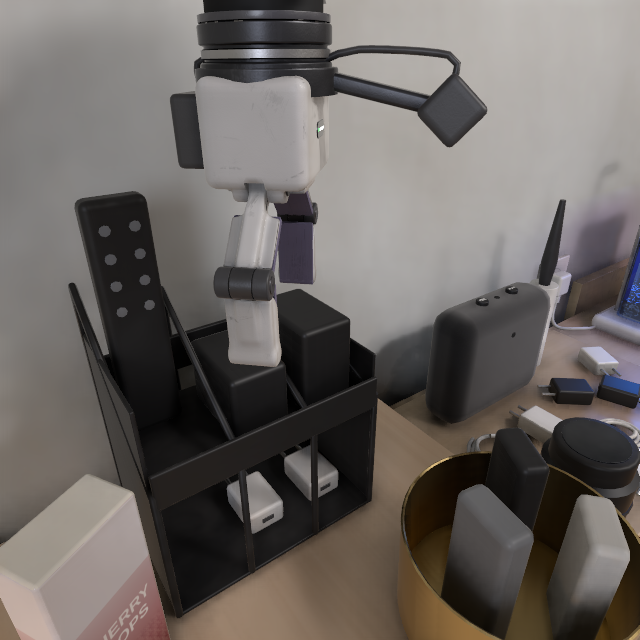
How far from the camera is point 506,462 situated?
14.98 inches

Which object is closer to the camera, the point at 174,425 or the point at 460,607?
the point at 460,607

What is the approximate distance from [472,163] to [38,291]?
1.743ft

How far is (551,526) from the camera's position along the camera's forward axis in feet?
1.425

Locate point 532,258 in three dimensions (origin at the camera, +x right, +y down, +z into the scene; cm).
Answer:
(35.9, -10.4, 83.3)

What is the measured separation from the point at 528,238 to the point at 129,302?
0.664m

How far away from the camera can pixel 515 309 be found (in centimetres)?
62.4

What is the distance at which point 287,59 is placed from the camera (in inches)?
8.55

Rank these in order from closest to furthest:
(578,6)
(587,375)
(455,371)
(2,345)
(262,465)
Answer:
(2,345) → (262,465) → (455,371) → (578,6) → (587,375)

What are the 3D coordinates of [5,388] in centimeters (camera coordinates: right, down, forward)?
(-26.4, 5.8, 41.5)

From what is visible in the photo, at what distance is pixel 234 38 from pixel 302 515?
0.403 metres

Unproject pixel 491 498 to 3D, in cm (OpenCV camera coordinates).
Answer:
(11.2, 11.7, 32.3)

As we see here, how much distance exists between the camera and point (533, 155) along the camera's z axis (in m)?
0.725

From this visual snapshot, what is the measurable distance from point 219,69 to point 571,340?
0.811 meters

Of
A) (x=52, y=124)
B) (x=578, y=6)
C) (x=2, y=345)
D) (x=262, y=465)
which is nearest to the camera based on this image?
(x=52, y=124)

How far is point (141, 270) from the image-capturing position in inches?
13.85

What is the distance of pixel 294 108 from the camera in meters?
0.216

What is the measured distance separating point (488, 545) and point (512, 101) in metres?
0.570

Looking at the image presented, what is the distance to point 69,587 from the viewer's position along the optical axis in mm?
263

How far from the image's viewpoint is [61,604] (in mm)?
260

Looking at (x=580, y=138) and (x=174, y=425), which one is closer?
(x=174, y=425)

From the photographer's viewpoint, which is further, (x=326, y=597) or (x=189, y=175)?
(x=189, y=175)

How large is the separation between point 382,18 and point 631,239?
32.19 inches
